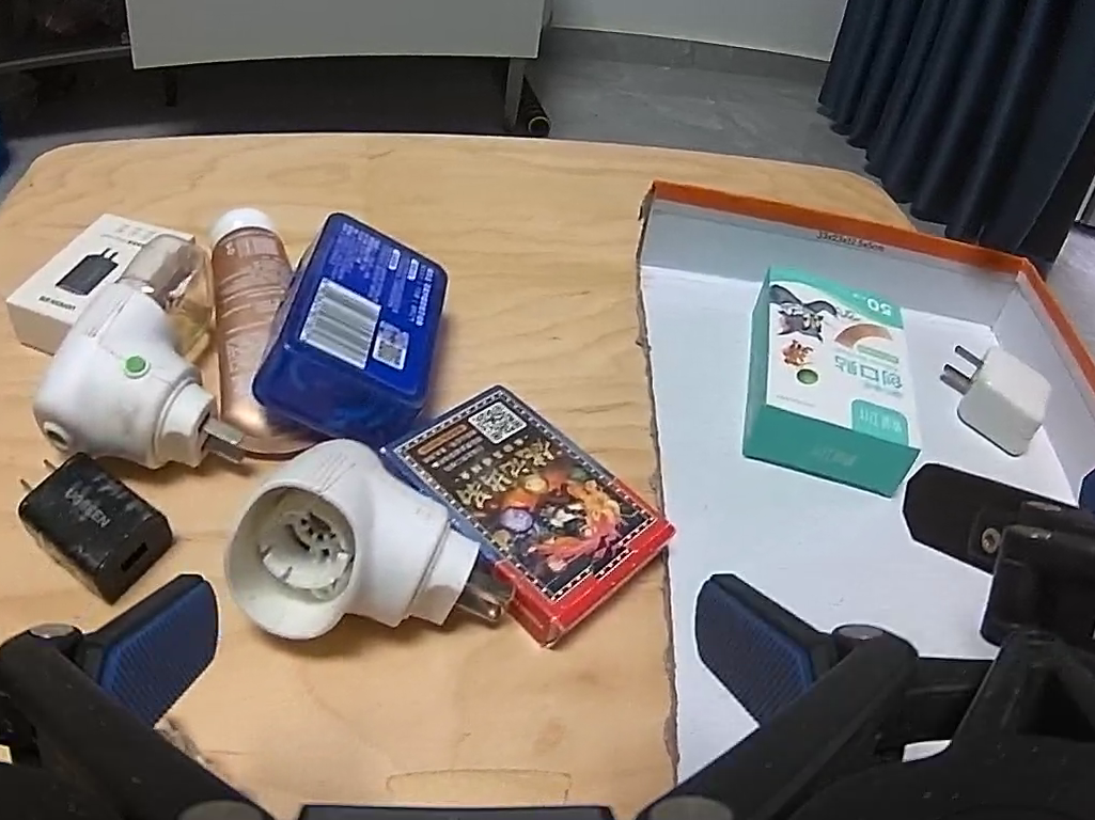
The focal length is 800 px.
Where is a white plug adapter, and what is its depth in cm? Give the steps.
Pixel: (329, 538)
Endpoints: (227, 548), (451, 527)
Span in pixels = sqrt((451 - 227)**2 + (548 - 527)**2) = 225 px
Physical span ~ 6.7 cm
Depth = focal length * physical span / span in pixels = 800 * 6.7 / 225 = 23.8 cm
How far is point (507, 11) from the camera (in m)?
1.06
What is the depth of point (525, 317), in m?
0.37
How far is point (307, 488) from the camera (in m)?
0.21
